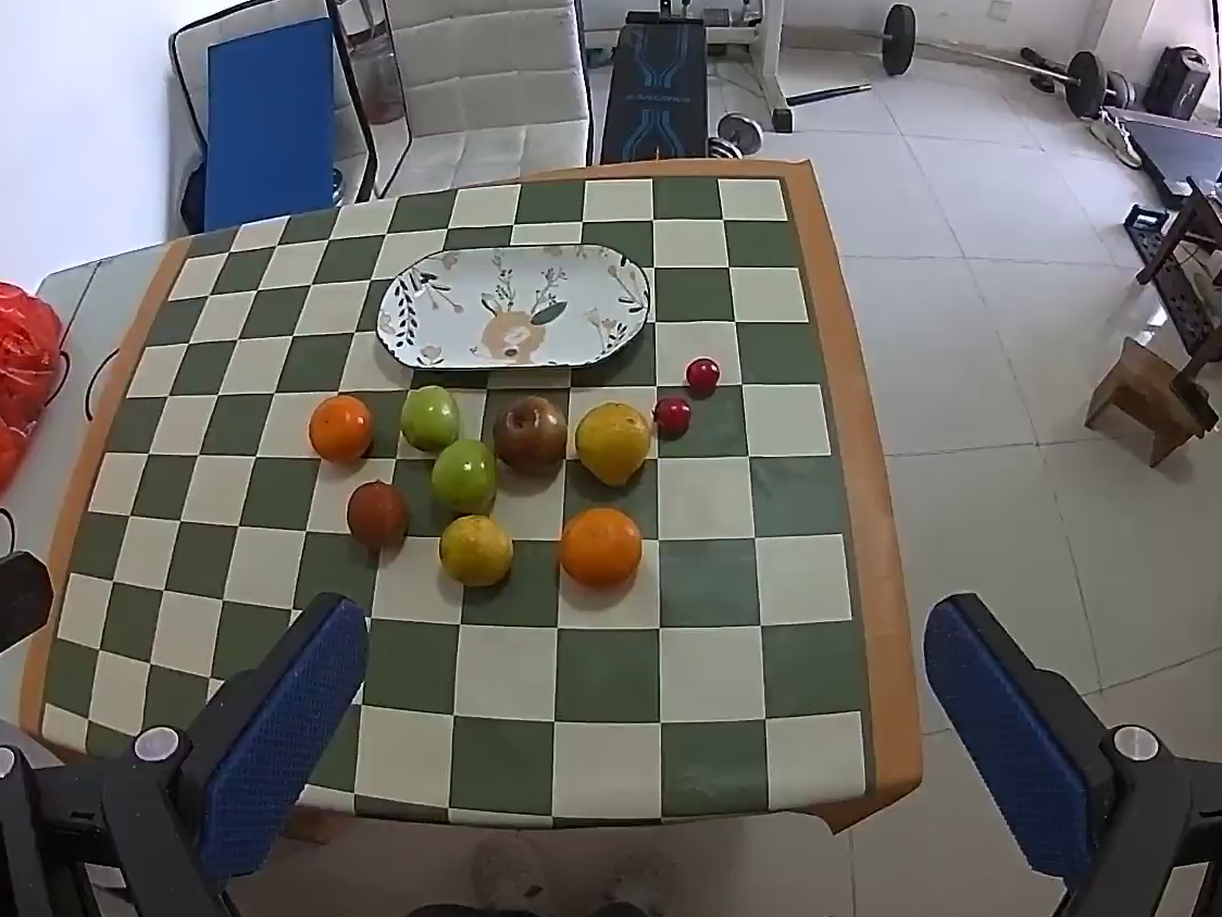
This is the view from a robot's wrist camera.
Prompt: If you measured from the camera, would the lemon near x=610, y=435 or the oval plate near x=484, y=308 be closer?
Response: the lemon

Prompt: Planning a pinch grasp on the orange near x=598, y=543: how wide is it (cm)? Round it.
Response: 6cm

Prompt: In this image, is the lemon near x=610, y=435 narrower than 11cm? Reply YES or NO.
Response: YES

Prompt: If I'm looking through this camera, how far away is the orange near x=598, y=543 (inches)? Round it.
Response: 20in

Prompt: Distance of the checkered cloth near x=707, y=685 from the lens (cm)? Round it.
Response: 48cm

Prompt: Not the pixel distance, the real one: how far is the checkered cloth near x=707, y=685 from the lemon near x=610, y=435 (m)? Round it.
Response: 0.22m

